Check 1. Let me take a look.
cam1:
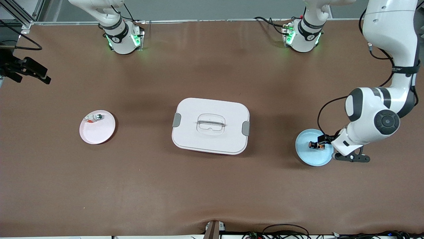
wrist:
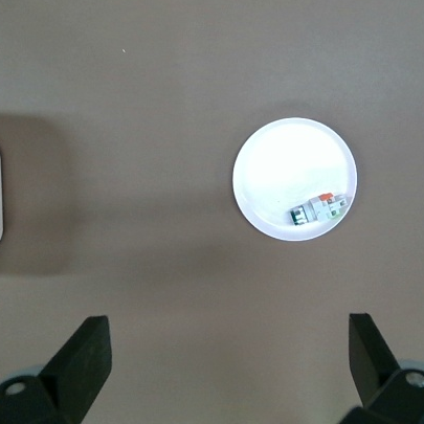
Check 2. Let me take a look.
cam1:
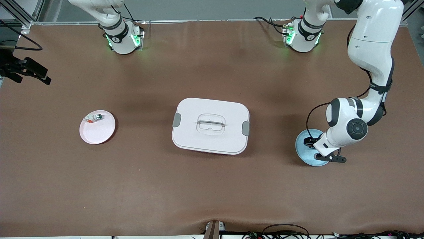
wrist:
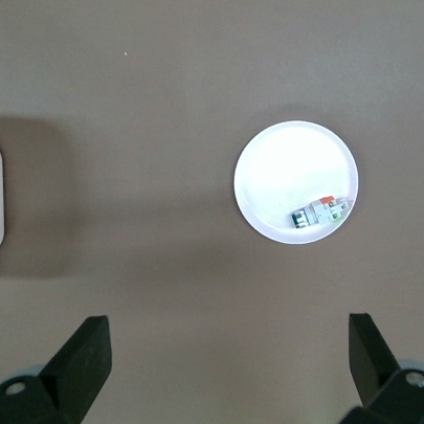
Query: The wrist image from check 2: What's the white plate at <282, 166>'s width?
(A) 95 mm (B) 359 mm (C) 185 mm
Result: (C) 185 mm
